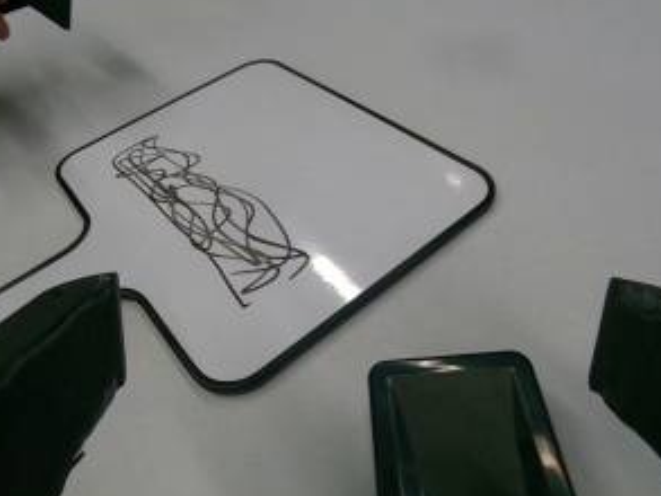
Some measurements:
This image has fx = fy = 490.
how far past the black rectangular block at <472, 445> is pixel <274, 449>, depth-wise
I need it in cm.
~3.1 cm
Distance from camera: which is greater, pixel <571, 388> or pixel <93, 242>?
pixel <93, 242>
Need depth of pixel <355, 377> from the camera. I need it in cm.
~17.9 cm
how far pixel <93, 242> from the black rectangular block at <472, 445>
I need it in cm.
~19.6 cm
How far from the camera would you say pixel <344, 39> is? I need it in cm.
~35.3 cm
